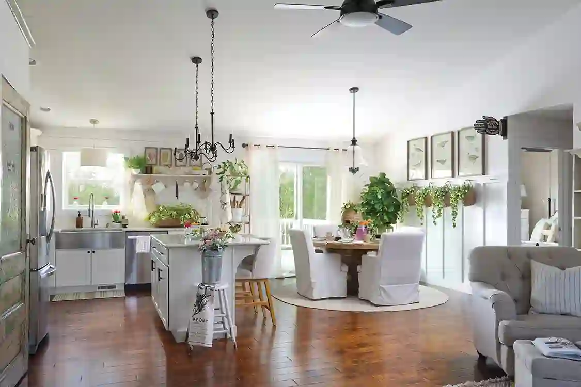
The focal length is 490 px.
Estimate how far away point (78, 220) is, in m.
6.988
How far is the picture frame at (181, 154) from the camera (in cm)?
773.4
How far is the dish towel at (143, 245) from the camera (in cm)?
628.1
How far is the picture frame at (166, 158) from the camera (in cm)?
768.0
